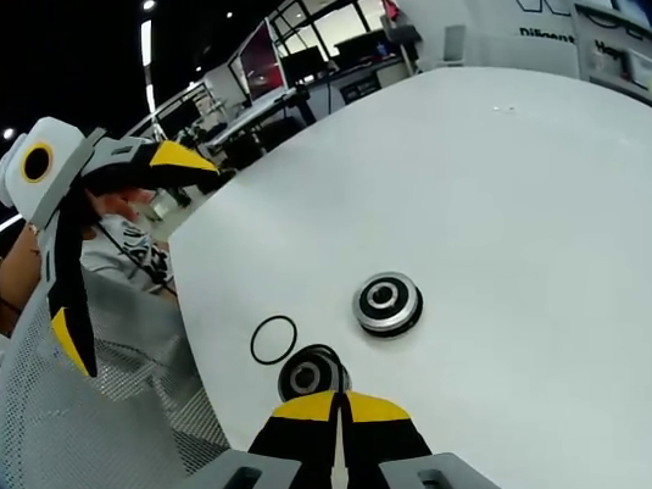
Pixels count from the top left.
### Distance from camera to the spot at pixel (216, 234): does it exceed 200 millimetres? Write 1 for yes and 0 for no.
1

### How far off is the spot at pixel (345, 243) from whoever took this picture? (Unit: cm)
Its depth is about 23.4 centimetres.

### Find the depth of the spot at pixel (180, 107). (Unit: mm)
Roughly 2873 millimetres.

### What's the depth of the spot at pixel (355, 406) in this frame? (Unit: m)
I'd estimate 0.084 metres.

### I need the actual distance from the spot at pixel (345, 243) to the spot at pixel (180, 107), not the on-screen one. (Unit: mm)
Around 3901 millimetres.

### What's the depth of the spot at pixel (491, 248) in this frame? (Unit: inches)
Somewhere near 6.4 inches.

